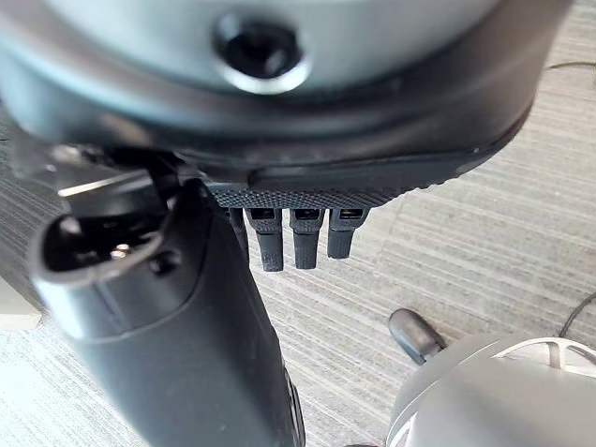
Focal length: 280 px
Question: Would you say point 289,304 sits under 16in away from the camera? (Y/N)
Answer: N

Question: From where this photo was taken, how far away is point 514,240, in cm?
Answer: ~55.1cm

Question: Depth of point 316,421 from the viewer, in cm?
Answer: ~61.3cm

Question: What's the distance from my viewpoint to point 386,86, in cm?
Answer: ~5.1cm

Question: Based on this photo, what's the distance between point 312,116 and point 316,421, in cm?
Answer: ~72.7cm

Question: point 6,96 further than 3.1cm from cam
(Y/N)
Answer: Y

